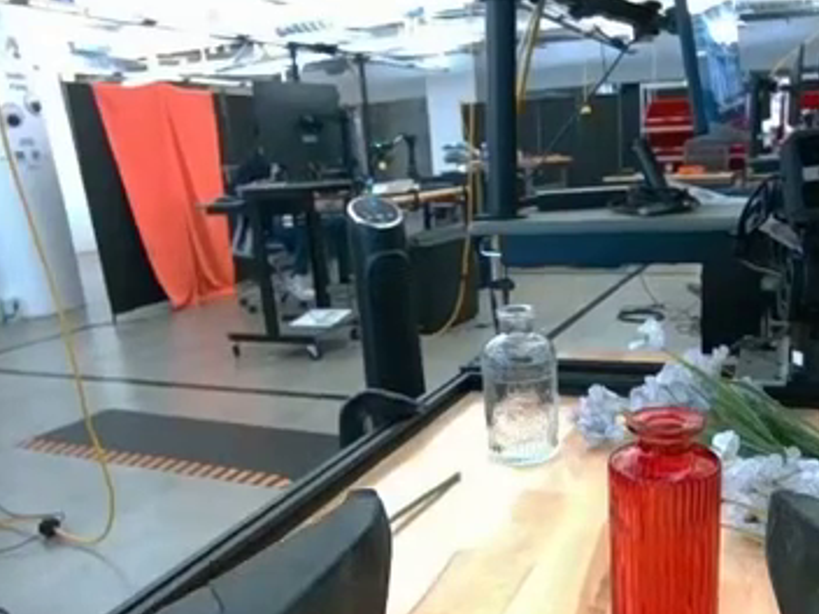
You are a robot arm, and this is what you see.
<question>Which vertical line of a 3x3 composition grid lies closer to the red vase located at (664,466): left or right?</question>
<answer>Right.</answer>
<question>From the camera's view, which side of the gripper, right or left, is the same side the red vase located at (664,466) is on?</question>
<answer>Right.</answer>
